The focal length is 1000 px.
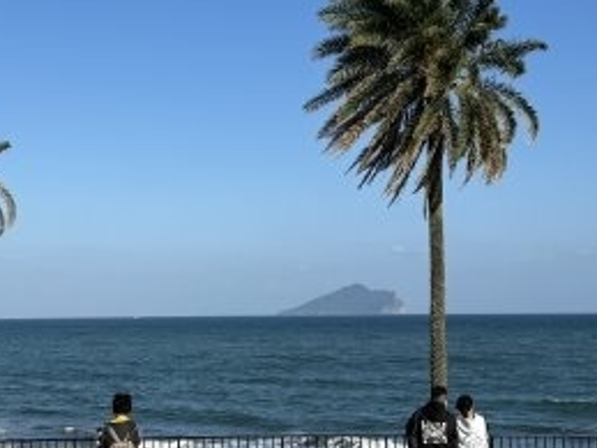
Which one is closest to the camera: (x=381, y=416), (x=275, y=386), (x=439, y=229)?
(x=439, y=229)

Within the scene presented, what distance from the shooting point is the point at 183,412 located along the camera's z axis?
54.8 m

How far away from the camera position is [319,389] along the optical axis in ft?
222

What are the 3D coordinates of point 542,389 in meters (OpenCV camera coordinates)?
(15.64, 10.64, 65.99)

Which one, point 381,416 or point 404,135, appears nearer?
point 404,135

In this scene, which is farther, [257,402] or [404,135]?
[257,402]

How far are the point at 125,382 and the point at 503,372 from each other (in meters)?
28.9

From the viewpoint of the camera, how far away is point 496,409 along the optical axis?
5337cm

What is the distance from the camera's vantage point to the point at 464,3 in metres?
21.7

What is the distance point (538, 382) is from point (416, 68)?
53262 millimetres

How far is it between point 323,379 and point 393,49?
55.2m

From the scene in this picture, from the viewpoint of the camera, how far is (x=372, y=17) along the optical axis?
70.7 feet

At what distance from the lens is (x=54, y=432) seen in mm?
45351

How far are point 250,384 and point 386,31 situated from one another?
52375 millimetres

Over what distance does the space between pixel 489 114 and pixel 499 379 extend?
173 ft

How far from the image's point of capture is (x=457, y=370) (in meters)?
80.0

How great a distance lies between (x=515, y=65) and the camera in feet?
73.0

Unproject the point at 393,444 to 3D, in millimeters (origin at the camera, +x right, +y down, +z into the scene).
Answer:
(3432, 8086, 37090)

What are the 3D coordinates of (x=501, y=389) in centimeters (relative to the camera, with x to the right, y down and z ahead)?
(1295, 1062, 6564)

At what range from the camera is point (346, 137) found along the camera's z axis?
71.5ft

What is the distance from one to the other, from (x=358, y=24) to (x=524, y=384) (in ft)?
171

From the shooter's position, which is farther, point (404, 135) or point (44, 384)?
point (44, 384)

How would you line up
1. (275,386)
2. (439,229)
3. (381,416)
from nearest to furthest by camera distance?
1. (439,229)
2. (381,416)
3. (275,386)
